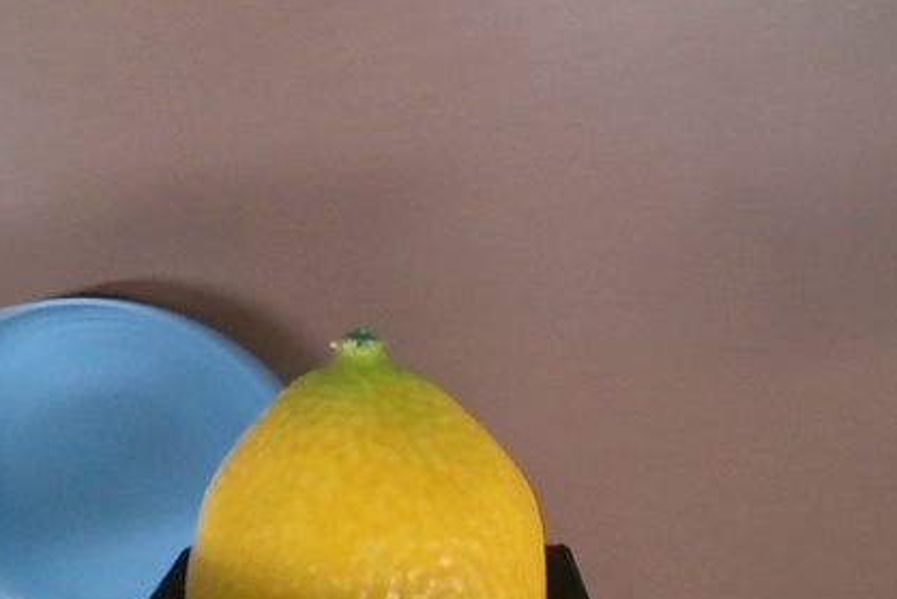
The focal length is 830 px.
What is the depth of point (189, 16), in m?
0.333
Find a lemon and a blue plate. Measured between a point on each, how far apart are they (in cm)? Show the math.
Lemon: pixel (368, 582), depth ≈ 11.2 cm
Blue plate: pixel (48, 447), depth ≈ 36.8 cm
Offset in the image plane ≈ 16.6 cm
Depth offset = 36.8 - 11.2 = 25.6 cm
Straight-line distance = √(offset in the image plane² + depth offset²) = √(16.6² + 25.6²) = 30.5 cm
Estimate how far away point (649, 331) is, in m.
0.369
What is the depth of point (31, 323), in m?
0.347
